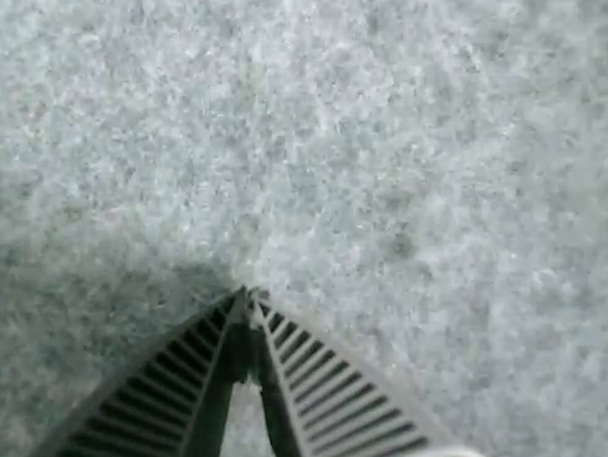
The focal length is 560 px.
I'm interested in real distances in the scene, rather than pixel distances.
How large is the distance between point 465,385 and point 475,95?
0.070 m

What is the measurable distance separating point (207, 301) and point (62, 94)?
0.201 feet

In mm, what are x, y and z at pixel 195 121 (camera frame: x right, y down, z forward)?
(-26, -26, 135)

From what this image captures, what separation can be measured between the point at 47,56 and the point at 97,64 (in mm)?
12

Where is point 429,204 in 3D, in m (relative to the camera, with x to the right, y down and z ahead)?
(0.030, -0.006, 0.137)

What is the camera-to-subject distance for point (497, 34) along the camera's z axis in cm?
14.0

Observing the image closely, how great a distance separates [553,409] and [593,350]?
17mm

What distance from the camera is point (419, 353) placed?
134 millimetres

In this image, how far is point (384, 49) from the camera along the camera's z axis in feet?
0.454

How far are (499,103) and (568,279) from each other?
45 millimetres

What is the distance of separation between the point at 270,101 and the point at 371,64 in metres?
0.026

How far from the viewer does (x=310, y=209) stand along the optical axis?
5.33 inches

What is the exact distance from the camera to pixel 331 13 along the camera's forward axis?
0.138 meters

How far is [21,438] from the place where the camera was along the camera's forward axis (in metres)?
0.129

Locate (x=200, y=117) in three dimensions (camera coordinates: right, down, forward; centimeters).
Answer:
(-2.5, -2.7, 13.5)

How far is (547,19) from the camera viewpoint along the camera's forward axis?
0.461 feet

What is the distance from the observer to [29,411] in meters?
0.130

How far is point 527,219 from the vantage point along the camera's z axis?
138 mm
